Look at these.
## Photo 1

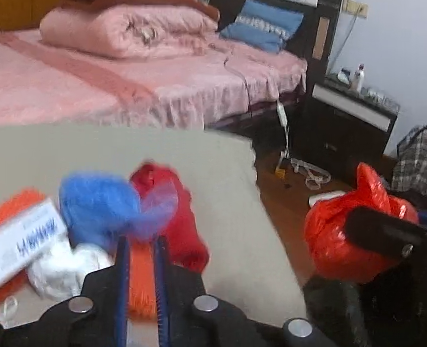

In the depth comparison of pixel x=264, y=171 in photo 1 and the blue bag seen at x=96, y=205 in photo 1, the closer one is the blue bag seen at x=96, y=205 in photo 1.
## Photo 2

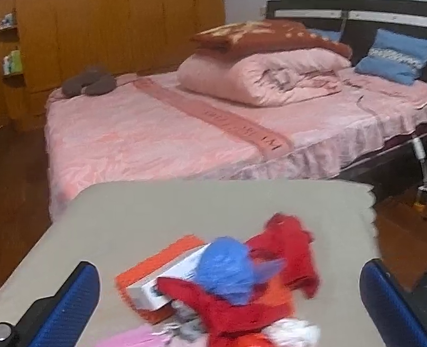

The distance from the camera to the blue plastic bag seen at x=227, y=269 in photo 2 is thirty-two centimetres.
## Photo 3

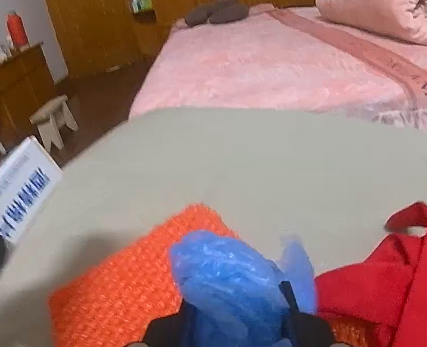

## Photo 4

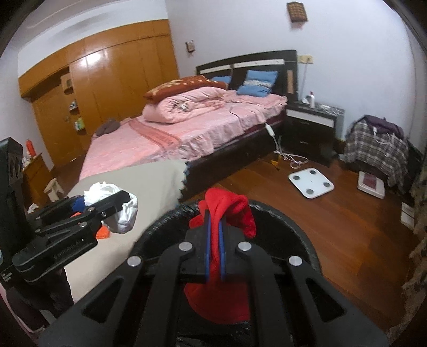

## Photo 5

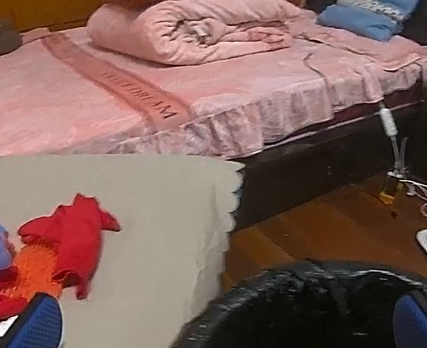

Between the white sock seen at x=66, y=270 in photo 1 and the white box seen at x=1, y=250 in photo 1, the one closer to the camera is the white box.
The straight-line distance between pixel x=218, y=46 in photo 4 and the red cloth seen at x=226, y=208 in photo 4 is two hundred sixty-five centimetres.
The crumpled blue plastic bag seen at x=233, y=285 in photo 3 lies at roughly ten centimetres from the camera.
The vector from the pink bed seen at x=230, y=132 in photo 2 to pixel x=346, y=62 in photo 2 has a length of eighty-three centimetres.
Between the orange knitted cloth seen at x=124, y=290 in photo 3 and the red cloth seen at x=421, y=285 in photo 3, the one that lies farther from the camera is the orange knitted cloth.
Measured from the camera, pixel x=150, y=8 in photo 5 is one hundred twenty-four centimetres away.
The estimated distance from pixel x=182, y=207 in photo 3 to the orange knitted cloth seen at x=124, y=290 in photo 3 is ten centimetres.
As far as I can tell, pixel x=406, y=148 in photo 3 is twenty-seven centimetres from the camera.
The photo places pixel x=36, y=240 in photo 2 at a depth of one hundred forty-three centimetres.
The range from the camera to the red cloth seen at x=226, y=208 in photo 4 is eleven centimetres.
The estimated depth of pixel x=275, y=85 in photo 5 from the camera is one hundred twenty-one centimetres.
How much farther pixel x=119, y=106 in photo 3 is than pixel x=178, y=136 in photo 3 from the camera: one hundred ninety-seven centimetres.
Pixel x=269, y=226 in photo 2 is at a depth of forty-six centimetres.
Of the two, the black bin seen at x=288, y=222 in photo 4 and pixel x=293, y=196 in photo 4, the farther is pixel x=293, y=196 in photo 4.
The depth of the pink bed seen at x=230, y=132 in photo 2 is one hundred ten centimetres.
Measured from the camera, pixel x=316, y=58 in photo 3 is seventy-seven centimetres away.
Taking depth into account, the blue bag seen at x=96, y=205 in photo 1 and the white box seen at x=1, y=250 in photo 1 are eight centimetres apart.
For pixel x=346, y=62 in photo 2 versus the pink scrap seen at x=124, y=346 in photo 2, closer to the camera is the pink scrap seen at x=124, y=346 in photo 2.
